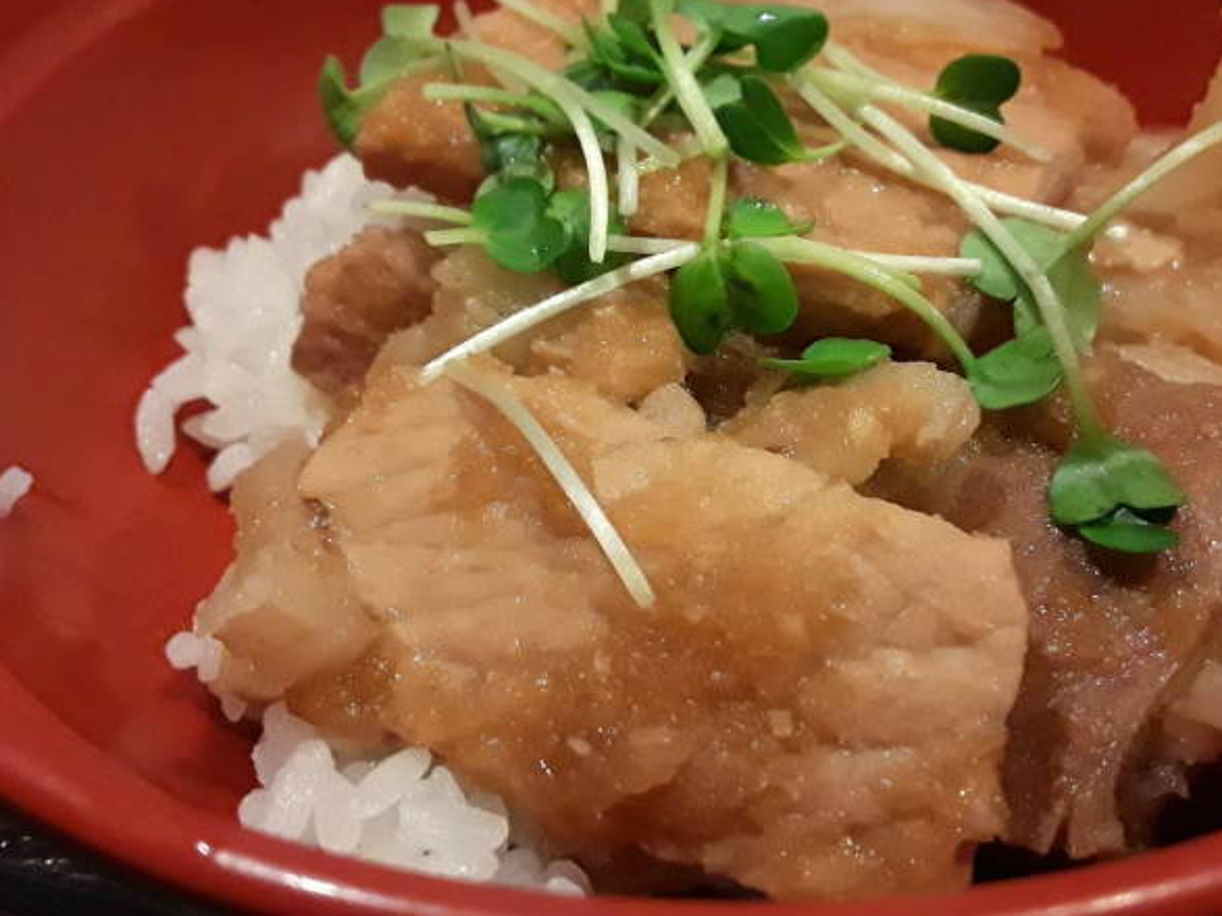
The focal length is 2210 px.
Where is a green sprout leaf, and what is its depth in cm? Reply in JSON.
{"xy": [760, 30], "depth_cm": 18.7}
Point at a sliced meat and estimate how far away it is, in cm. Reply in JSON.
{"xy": [690, 690], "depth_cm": 15.2}
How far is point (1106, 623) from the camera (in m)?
0.156
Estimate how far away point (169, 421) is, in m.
0.197
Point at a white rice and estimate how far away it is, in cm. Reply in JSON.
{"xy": [240, 431], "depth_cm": 19.6}
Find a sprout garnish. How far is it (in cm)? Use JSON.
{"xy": [756, 234], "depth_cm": 17.3}
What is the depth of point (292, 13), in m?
0.215
